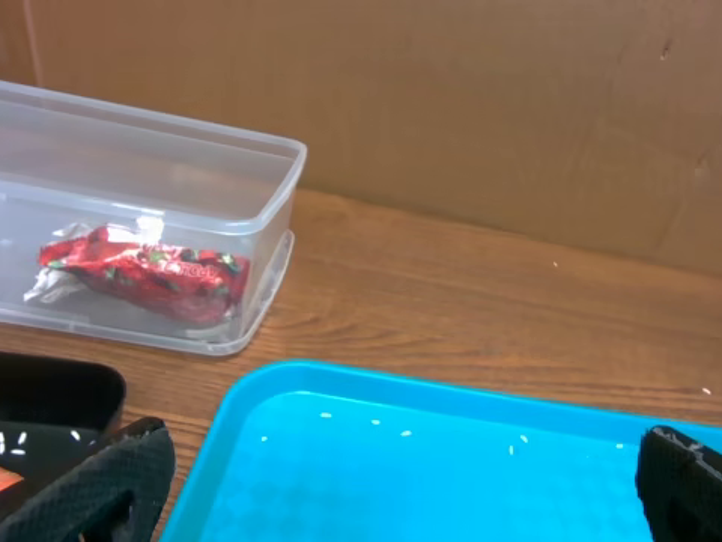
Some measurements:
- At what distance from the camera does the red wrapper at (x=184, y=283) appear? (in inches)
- about 12.0 in
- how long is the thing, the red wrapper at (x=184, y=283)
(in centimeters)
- about 12.1 cm
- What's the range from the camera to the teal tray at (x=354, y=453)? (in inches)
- about 11.4 in
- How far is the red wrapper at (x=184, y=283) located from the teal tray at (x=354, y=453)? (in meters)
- about 0.148 m
